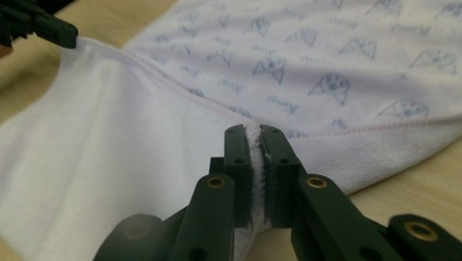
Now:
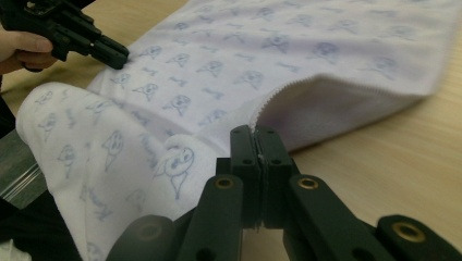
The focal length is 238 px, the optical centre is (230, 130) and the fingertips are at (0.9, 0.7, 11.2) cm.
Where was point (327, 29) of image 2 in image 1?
[336, 51]
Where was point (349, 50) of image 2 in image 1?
[364, 85]
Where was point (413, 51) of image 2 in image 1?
[451, 92]
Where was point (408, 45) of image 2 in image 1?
[445, 81]
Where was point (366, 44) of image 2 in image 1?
[388, 77]
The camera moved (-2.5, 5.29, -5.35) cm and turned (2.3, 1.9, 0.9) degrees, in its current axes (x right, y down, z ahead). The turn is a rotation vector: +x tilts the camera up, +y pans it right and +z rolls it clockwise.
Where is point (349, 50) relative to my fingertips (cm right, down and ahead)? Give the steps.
Match in image 1: (364, 85)
Lens distortion: small
Without the rotation = (364, 85) rotated by (-2.3, -1.9, -0.9) degrees = (352, 94)
Shift in y = 94 - 50 = 44 px
Pixels from centre = 94 - 130 = -36 px
Depth = (focal length × move down - pixels from centre × move ahead) / shift = (238 × 5.29 - (-36) × (-5.35)) / 44 = (1259.02 - 192.6) / 44 = 1066.42 / 44 = 24.2 cm
Right of the camera = (x - centre x) × depth / focal length = (349 - 230) × 24.2 / 238 = 12.1 cm
Down from the camera = (y - centre y) × depth / focal length = (50 - 130) × 24.2 / 238 = -8.1 cm
From the fingertips = (right, down, depth) - fingertips = (12.1, -8.1, 24.2) - (0.9, 0.7, 11.2) = (11.2, -8.8, 13.0) cm
If I closed now, would that point be between the fingertips? no
